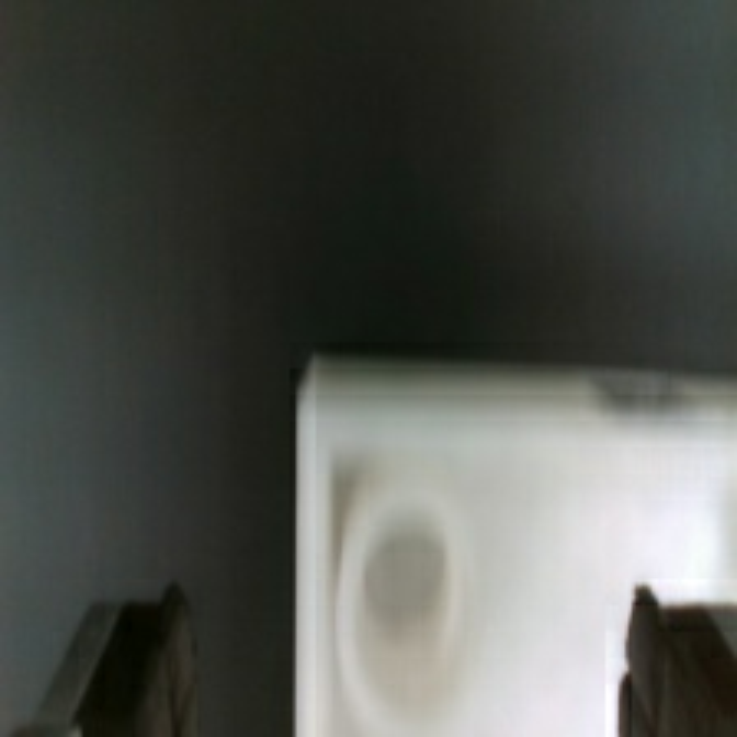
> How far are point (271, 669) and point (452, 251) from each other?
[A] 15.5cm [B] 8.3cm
B
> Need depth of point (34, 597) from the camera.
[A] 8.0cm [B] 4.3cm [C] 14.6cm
C
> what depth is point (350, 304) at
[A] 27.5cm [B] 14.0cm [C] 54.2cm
B
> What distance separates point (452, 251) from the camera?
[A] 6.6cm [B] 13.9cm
B
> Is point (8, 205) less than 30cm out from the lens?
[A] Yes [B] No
A
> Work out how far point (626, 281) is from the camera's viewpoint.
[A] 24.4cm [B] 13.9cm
B
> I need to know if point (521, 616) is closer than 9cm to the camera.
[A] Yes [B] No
B
